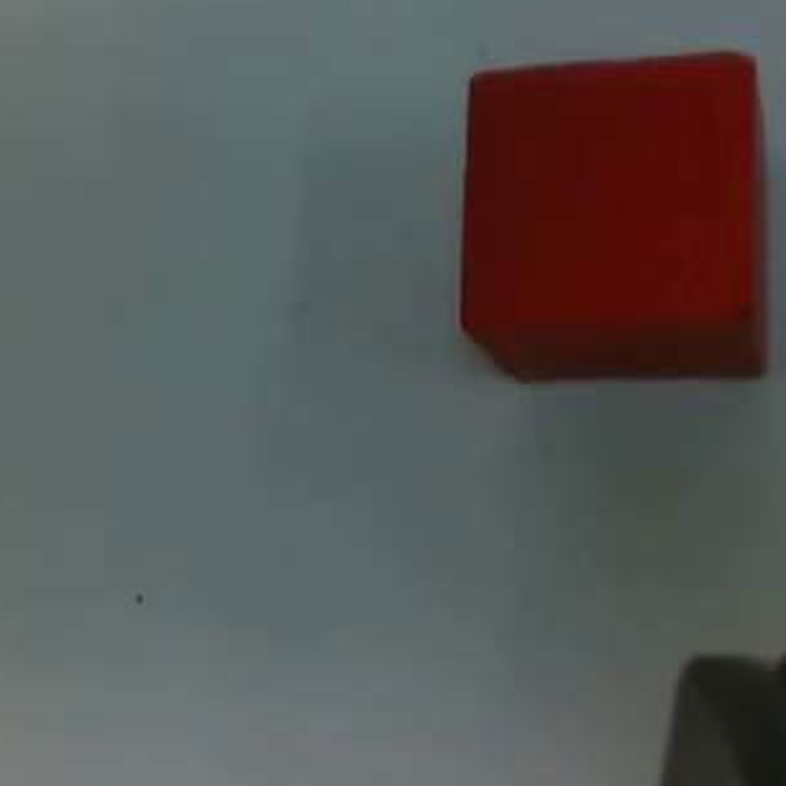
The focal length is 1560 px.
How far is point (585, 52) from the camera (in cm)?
34.2
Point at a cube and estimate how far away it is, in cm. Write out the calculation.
Pixel: (615, 213)
Endpoints: (609, 59), (614, 376)
Size in pixels = √((614 - 609)² + (376 - 59)²) = 317 px
Physical size ≈ 6.1 cm
Depth = focal length · physical size / size in pixels = 1560 · 6.1 / 317 = 30.0 cm
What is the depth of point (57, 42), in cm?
39.7
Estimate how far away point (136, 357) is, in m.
0.364
